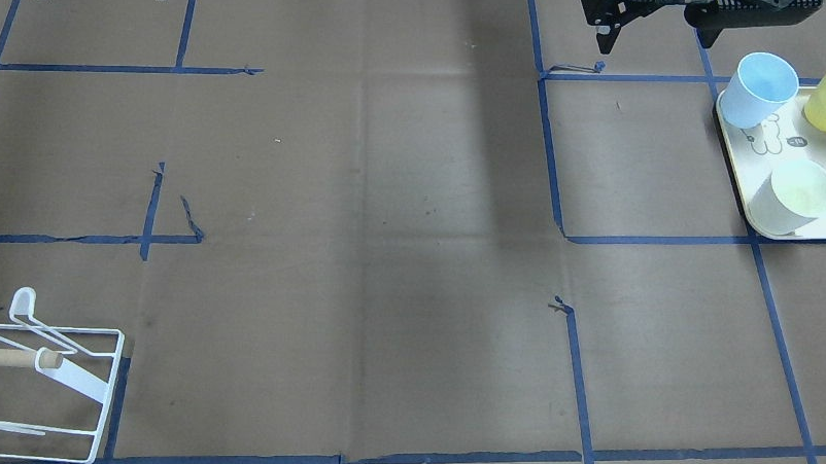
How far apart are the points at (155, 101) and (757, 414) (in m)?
0.806
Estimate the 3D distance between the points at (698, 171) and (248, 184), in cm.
57.1
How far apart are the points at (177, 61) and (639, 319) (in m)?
0.673
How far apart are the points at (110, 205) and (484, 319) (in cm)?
46.4
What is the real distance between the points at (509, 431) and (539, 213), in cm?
25.5
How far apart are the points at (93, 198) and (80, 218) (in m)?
0.028
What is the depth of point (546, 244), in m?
0.864
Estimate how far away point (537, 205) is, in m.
0.886
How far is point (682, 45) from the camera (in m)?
1.028
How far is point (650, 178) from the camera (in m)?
0.913
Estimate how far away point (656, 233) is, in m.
0.876
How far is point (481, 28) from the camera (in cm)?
102.0
